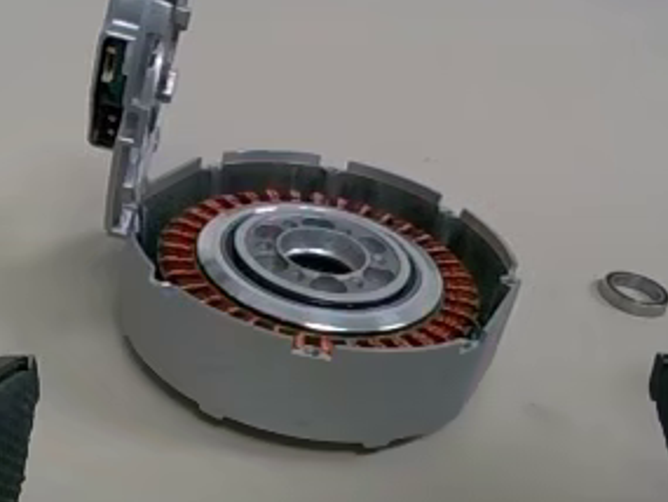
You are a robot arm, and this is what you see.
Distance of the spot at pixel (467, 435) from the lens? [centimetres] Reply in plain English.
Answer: Roughly 20.9cm from the viewpoint.
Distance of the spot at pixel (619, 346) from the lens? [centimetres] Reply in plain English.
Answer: Roughly 25.6cm from the viewpoint.
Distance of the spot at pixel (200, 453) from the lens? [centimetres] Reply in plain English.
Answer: Roughly 18.6cm from the viewpoint.
